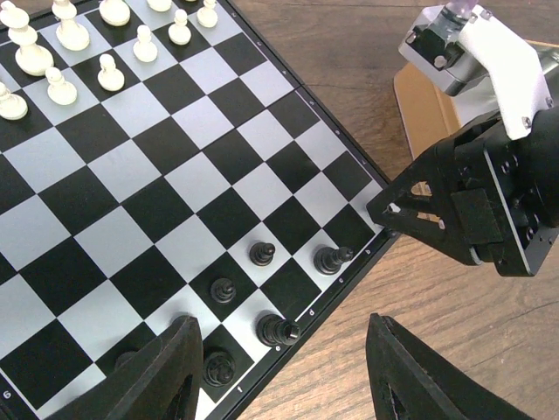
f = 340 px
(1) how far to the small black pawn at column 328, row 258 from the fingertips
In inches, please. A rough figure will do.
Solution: Around 5 inches to the small black pawn at column 328, row 258.
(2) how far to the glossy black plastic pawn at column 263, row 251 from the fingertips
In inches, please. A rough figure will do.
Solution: Around 5 inches to the glossy black plastic pawn at column 263, row 251.
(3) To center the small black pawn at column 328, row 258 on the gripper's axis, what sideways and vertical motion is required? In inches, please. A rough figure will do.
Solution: Aligning the claw with the small black pawn at column 328, row 258 in the tool frame takes 1 inch to the right and 2 inches down.
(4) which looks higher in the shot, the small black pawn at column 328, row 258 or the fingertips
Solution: In the shot, the small black pawn at column 328, row 258 appears higher than the fingertips.
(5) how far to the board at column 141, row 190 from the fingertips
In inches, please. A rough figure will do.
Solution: Around 6 inches to the board at column 141, row 190.
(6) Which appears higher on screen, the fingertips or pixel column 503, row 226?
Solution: In the image, pixel column 503, row 226 appears higher than the fingertips.
